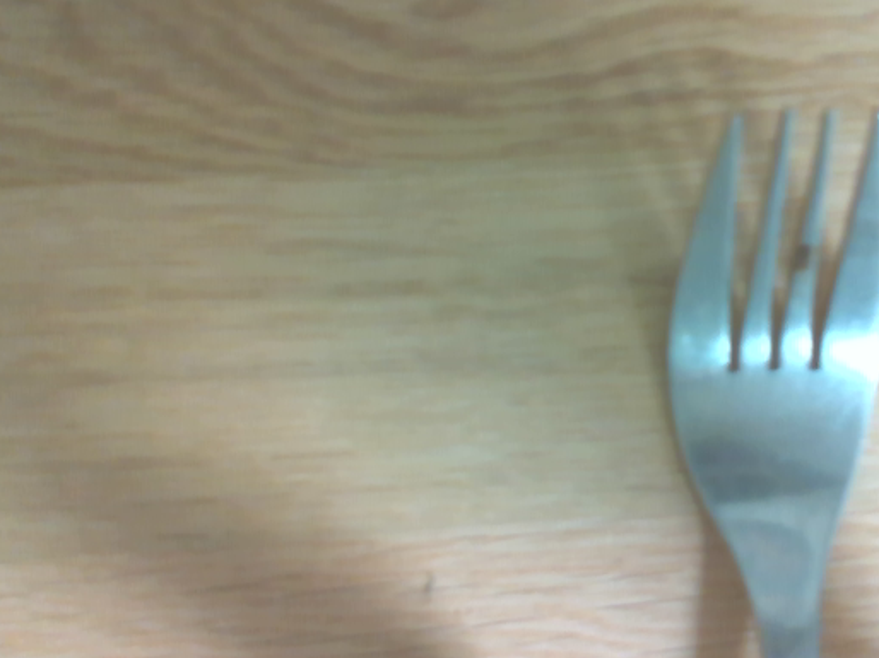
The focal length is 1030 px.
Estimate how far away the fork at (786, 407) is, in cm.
13.6
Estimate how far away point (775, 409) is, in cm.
14.0
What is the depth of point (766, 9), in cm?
13.8
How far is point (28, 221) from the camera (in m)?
0.138
